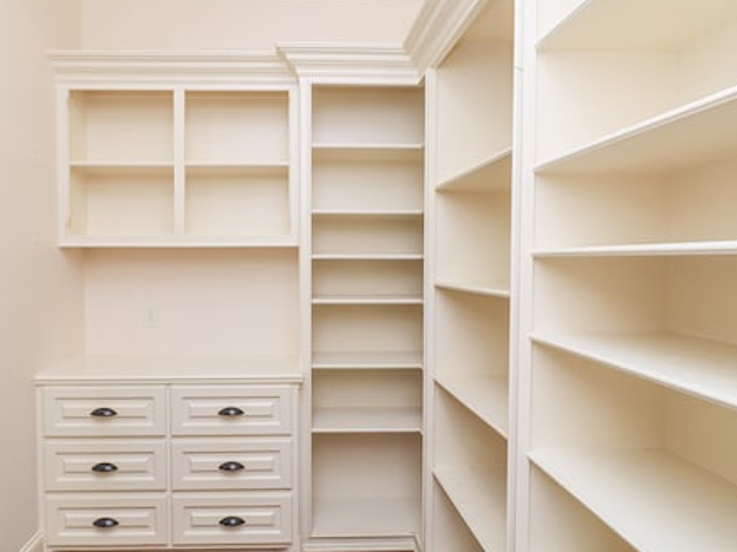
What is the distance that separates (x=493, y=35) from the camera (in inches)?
91.1

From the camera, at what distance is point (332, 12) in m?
2.90

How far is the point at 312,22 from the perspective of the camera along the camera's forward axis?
2.88 metres

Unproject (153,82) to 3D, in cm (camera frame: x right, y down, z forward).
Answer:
(-115, -103, 246)

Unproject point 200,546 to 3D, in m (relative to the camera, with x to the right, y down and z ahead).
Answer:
(-0.83, 1.32, 2.25)

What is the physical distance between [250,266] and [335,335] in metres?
0.65

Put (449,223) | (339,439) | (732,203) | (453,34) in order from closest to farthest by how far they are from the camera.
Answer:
1. (732,203)
2. (453,34)
3. (449,223)
4. (339,439)

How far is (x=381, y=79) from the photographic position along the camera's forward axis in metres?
2.52

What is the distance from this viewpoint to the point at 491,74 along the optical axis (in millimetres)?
2431

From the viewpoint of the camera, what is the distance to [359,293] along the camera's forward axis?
9.30ft

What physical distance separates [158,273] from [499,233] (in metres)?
1.90

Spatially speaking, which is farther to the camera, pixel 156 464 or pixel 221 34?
pixel 221 34

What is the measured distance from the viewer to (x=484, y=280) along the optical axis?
242 cm

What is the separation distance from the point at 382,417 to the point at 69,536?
1671 mm

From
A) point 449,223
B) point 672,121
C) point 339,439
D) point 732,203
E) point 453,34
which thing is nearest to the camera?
point 672,121

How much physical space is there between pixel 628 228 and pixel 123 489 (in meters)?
2.36

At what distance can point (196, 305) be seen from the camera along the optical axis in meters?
2.75

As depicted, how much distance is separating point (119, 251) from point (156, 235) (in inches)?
11.3

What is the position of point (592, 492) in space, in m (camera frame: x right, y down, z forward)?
(0.52, 0.51, 1.21)

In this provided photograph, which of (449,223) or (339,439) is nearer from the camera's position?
(449,223)

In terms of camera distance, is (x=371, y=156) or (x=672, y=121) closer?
(x=672, y=121)

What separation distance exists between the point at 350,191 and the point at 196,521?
1.93 metres

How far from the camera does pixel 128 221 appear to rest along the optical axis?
8.80 ft
